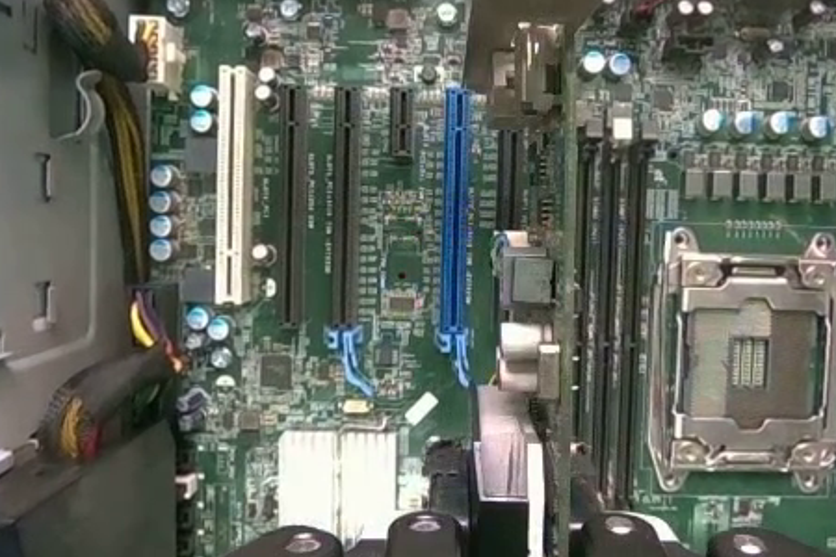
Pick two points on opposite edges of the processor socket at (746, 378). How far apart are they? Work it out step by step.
Actual span ≈ 8.3 cm
Edges: (744, 470), (749, 257)
Apparent span = √((749 - 744)² + (470 - 257)²) = 213 px
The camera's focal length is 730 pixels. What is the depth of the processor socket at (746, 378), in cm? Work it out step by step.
Depth = focal length × actual span / apparent span = 730 × 8.3 / 213 = 28.4 cm
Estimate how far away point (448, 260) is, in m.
0.274
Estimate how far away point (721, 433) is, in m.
0.282
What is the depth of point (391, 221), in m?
0.278
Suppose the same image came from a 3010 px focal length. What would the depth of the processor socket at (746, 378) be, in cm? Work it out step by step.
Depth = focal length × actual span / apparent span = 3010 × 8.3 / 213 = 117.3 cm
